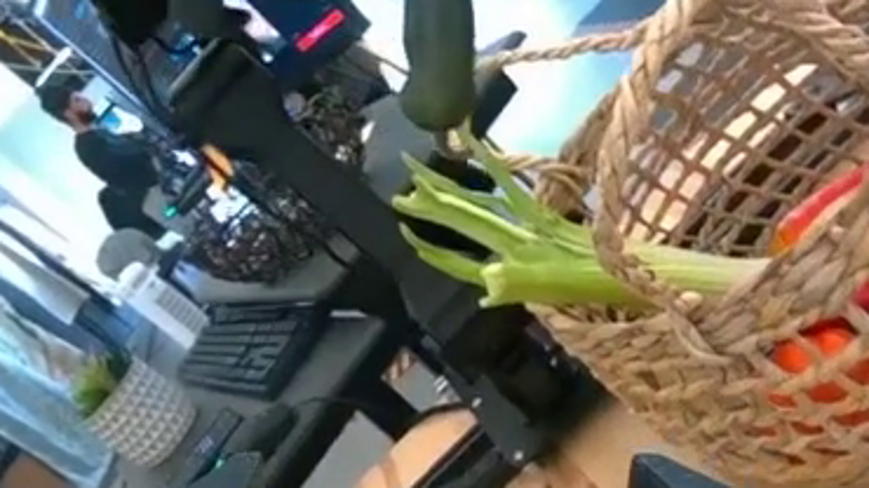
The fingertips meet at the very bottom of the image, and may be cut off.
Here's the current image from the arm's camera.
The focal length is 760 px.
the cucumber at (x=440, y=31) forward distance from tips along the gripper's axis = 267 mm
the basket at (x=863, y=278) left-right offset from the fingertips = right 172 mm
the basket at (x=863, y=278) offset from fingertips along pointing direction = 185 mm
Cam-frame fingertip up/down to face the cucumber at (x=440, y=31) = up
